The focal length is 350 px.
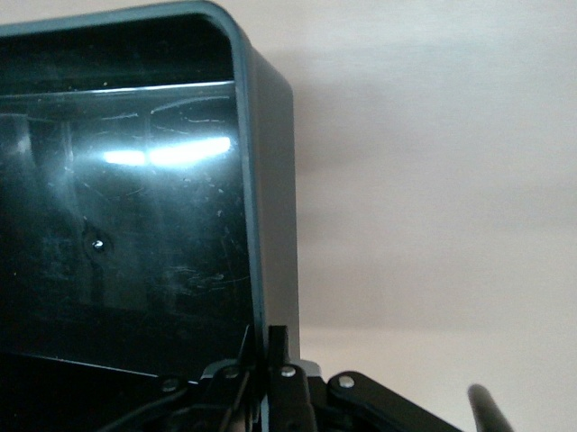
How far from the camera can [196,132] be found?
0.718 ft

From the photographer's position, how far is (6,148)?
256 mm

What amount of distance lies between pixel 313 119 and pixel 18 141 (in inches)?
8.69

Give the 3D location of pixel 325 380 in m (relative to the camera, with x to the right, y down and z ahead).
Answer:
(0.039, 0.181, 0.386)

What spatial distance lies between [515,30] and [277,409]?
290 mm

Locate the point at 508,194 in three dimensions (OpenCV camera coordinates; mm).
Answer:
(183, -19, 290)

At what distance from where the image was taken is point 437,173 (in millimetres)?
291

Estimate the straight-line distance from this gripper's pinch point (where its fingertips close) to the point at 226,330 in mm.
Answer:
103

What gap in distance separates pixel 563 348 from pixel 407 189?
0.230 meters

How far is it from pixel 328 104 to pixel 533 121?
15.8 cm

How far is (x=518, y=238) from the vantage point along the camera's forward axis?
30.3 centimetres

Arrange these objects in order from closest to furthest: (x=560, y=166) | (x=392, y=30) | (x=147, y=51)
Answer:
(x=147, y=51) < (x=392, y=30) < (x=560, y=166)

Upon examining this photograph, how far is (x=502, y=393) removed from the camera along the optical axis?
1.211 ft

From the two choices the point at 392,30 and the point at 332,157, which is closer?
the point at 392,30

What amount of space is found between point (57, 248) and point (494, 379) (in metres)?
0.433

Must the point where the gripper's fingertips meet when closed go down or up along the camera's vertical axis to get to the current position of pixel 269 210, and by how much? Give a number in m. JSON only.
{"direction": "up", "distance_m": 0.062}

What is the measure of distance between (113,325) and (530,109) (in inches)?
14.46

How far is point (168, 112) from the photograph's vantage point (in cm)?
21.6

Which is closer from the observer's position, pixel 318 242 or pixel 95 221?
pixel 95 221

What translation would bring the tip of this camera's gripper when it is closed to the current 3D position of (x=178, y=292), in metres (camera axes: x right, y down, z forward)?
(-0.072, -0.004, 0.094)

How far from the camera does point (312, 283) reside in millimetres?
345

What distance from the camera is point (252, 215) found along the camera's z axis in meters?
0.117

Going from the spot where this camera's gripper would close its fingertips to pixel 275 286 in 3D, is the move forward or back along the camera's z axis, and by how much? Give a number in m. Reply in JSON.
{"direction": "back", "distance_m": 0.019}

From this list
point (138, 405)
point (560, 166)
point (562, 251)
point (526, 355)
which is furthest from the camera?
point (526, 355)

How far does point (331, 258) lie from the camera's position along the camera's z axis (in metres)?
0.333

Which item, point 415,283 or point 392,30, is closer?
point 392,30

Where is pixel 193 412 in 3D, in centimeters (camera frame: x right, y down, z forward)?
(-2.5, 5.1, 9.0)
